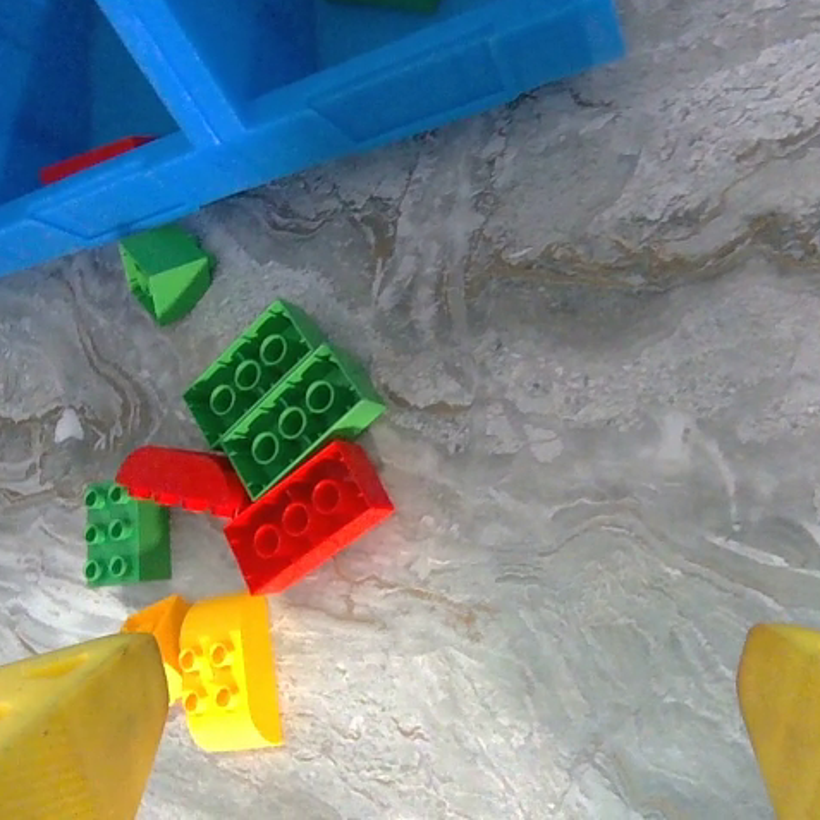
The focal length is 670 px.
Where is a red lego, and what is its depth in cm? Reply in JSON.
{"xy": [334, 497], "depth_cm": 26.0}
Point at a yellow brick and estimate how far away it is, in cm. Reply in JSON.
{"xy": [227, 664], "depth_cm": 26.2}
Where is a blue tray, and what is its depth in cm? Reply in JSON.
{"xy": [255, 88], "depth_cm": 26.6}
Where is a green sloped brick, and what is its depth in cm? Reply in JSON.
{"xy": [327, 399], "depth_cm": 27.4}
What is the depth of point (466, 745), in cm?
24.2
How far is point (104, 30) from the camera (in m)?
0.39
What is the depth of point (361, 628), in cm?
26.7
